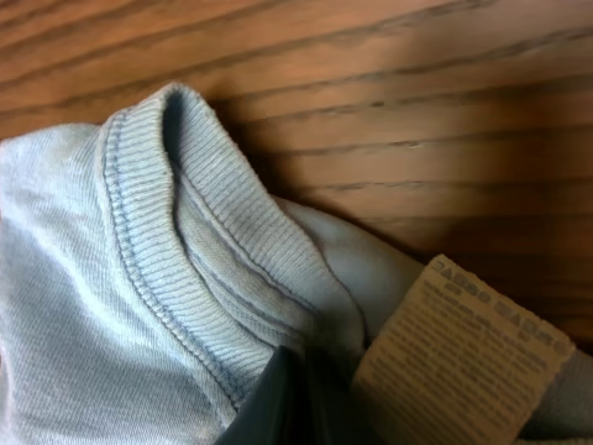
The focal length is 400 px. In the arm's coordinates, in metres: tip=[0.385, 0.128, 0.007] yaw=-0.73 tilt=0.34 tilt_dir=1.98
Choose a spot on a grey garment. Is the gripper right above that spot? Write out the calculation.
Grey garment: at (166, 272)
Spot straight below the gripper: (320, 331)
Offset right in the picture ≈ -0.034 m
Offset up in the picture ≈ 0.020 m
Picture right, in the arm's axes = (cos(yaw), sin(yaw)) = (cos(-0.73), sin(-0.73)) = (0.745, -0.667)
Picture up, in the arm's axes = (-sin(yaw), cos(yaw)) = (0.667, 0.745)
Move = offset right × picture right + offset up × picture up = -0.034 × (0.745, -0.667) + 0.020 × (0.667, 0.745) = (-0.012, 0.038) m
Target = tip + move = (0.385, 0.128) + (-0.012, 0.038) = (0.373, 0.166) m
Distance to move = √((-0.012)² + 0.038²) = 0.040 m
Lined up (within 0.02 m)? 0.040 ≥ 0.02, so no
